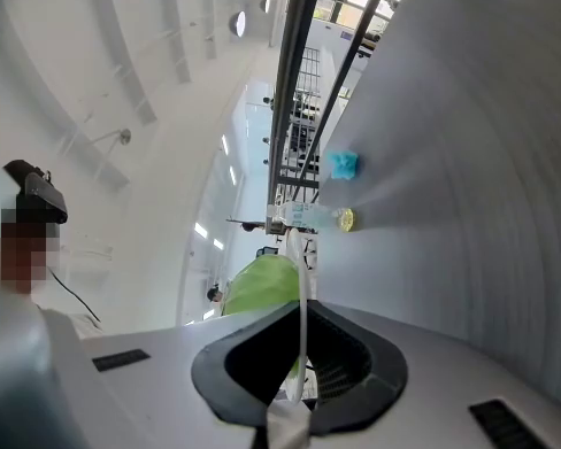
From this vantage point, how far off is point <245, 70>? Roughly is fine.
=> 3.9 meters.
From this vantage point, how far off is point <166, 191>? Roughly is fine.
=> 2.8 meters.
From this vantage point, how far off is point <154, 222>? Roughly is fine.
=> 2.6 meters.
From this vantage point, how far off is point <159, 142>? Roughly is fine.
=> 2.9 meters.
From this vantage point, how far off is point <169, 163>? Roughly is fine.
=> 2.9 meters.
From this vantage point, how far off is point <178, 163>? Roughly is fine.
=> 3.0 meters.
